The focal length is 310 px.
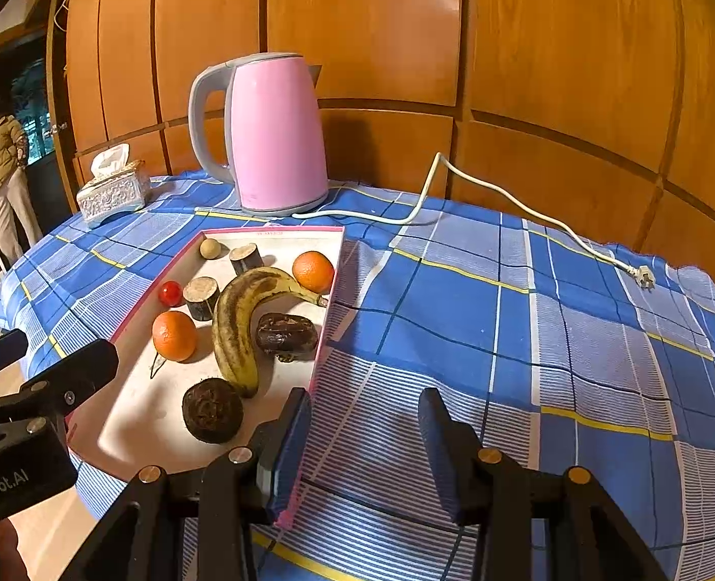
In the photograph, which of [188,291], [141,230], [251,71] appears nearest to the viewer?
[188,291]

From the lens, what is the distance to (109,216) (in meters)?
0.530

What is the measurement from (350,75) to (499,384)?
52.9cm

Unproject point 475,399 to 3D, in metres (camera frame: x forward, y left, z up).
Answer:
(0.211, -0.088, -0.080)

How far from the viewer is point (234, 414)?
0.576ft

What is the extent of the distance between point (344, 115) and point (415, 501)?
0.576 m

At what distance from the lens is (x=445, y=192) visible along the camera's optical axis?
534 millimetres

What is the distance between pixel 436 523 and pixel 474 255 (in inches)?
12.20

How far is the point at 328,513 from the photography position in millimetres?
144

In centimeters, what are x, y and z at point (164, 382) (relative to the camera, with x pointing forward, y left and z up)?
(21.2, 15.7, -7.2)

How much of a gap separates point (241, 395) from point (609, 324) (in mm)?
383

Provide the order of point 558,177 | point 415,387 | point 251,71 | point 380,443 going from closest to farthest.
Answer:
point 380,443, point 415,387, point 251,71, point 558,177

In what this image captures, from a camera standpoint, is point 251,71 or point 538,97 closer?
point 251,71

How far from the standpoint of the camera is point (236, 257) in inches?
12.39

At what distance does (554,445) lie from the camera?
0.174m

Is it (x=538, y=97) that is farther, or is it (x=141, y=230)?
(x=141, y=230)

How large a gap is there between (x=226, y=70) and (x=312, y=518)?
491 mm

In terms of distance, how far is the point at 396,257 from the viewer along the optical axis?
1.162 feet

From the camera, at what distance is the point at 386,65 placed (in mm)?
429

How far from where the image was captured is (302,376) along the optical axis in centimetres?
22.2

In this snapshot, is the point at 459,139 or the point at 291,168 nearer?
the point at 291,168

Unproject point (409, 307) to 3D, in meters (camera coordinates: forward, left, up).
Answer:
(0.289, -0.049, -0.016)

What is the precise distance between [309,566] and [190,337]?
18.5 cm
